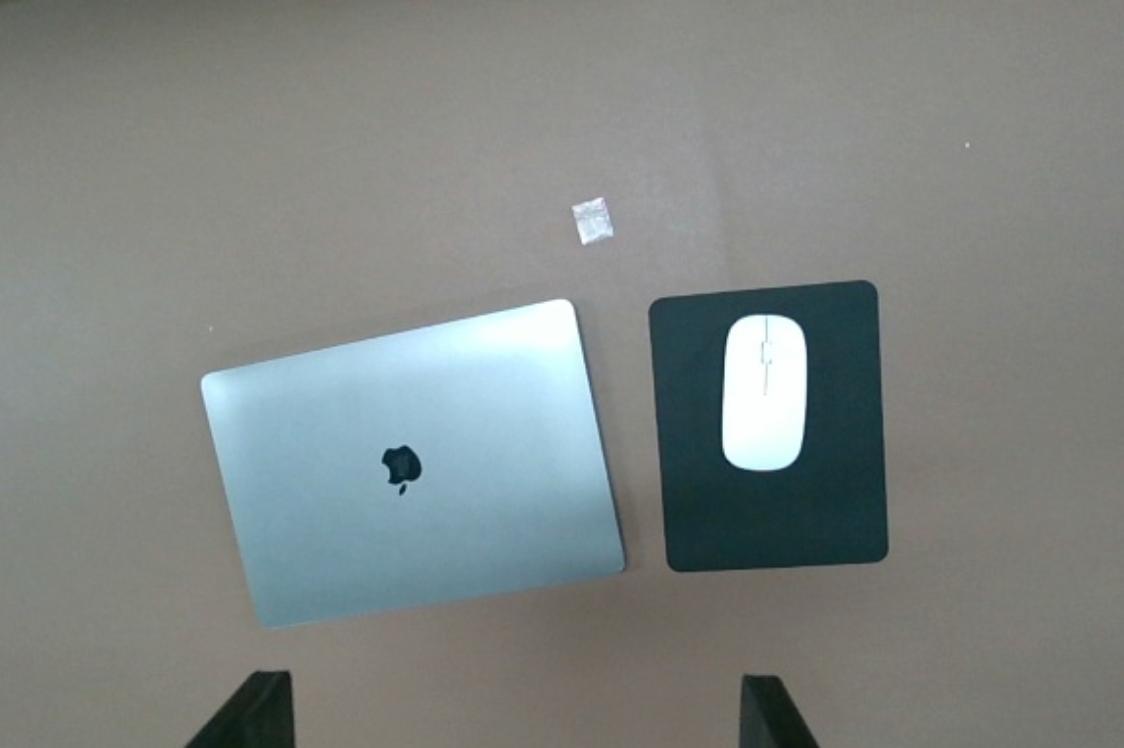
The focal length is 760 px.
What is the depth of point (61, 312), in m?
0.612
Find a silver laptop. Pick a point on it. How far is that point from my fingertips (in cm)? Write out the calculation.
Where the fingertips would meet: at (518, 693), depth ≈ 16.4 cm
Silver laptop: at (414, 467), depth ≈ 57.9 cm
Ahead = object depth - fingertip depth = 57.9 - 16.4 = 41.5 cm
Right of the fingertips ≈ -10.5 cm
Down from the fingertips ≈ -1.6 cm
Total distance = √(ahead² + right² + down²) = √(41.5² + (-10.5)² + (-1.6)²) = 42.8 cm
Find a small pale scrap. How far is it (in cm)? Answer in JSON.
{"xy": [592, 216], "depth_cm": 55.7}
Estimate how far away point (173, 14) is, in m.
0.576
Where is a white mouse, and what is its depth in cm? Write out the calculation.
Pixel: (766, 353)
Edge pixels: (764, 316), (764, 470)
Apparent size = 470 - 316 = 154 px
Physical size ≈ 11.4 cm
Distance = focal length × physical size / apparent size = 760 × 11.4 / 154 = 56.3 cm
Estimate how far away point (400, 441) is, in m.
0.578
